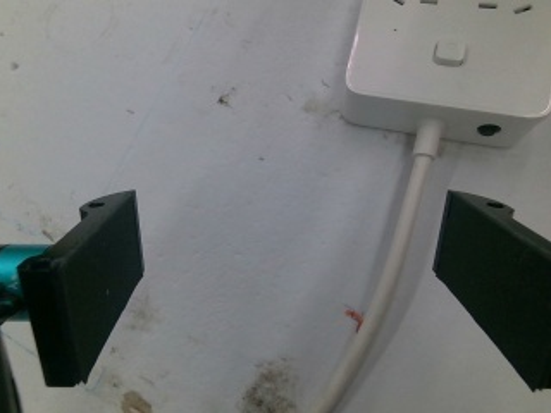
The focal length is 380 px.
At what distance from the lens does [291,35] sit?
0.718ft

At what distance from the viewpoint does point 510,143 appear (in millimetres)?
179

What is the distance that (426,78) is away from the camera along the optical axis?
16.8 cm

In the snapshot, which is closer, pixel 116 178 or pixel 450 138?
pixel 450 138

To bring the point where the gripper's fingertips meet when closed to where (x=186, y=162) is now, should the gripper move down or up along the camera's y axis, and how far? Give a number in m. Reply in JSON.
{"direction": "up", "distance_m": 0.032}

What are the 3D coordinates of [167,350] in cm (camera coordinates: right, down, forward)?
(-5.3, 7.0, 17.9)

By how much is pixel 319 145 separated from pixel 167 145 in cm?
8.5

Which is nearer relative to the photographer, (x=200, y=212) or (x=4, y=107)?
(x=200, y=212)

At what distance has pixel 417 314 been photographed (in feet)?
0.56

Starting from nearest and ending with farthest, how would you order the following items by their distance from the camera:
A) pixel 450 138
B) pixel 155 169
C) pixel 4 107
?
pixel 450 138 → pixel 155 169 → pixel 4 107

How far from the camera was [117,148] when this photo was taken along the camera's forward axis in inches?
8.44

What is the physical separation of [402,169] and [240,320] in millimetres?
109

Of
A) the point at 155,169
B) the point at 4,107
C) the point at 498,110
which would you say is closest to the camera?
the point at 498,110

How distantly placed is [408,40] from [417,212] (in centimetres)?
8.0

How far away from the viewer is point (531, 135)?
0.607 ft

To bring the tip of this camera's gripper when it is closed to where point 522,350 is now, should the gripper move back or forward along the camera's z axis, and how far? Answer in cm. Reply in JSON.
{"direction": "back", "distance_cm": 3.5}

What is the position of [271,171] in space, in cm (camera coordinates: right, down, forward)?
(-0.3, -1.9, 19.8)

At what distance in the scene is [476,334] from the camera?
6.50 inches

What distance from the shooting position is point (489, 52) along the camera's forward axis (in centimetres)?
16.8

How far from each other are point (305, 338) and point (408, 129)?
0.11m

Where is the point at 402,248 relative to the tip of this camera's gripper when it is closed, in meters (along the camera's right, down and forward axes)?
(0.053, 0.011, 0.056)

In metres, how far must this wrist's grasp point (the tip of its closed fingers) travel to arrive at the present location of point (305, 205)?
0.08

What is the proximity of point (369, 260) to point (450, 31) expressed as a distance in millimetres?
111

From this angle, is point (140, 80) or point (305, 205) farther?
point (140, 80)

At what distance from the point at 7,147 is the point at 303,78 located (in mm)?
189

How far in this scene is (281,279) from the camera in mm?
182

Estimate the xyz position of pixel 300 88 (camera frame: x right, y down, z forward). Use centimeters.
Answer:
(1.4, -6.6, 20.9)
